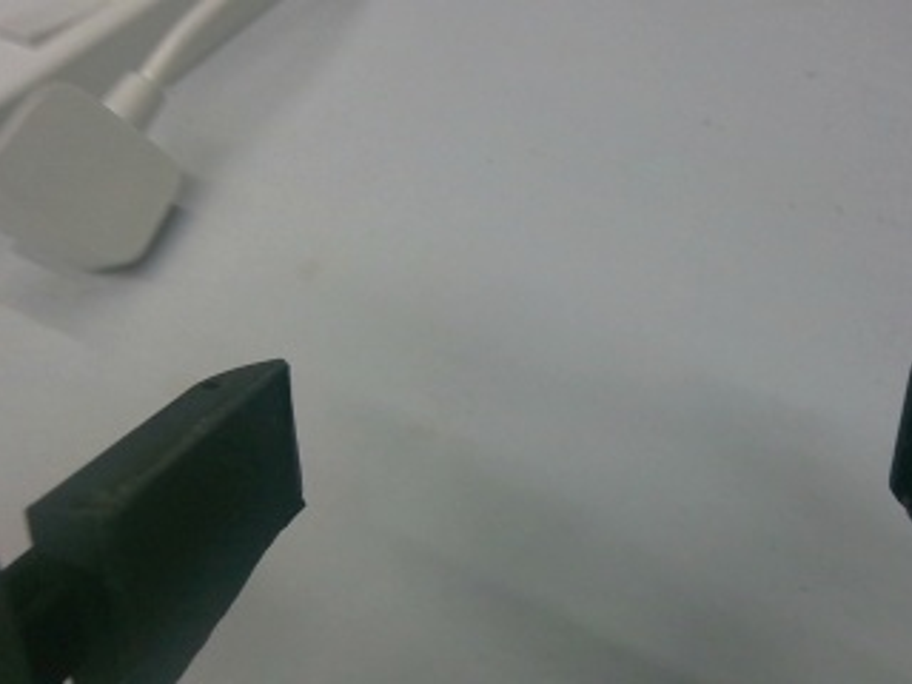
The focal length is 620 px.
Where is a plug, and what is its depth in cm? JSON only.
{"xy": [69, 178], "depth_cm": 14.7}
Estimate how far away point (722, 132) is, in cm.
20.5
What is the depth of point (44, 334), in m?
0.153
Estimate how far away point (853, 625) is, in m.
0.123
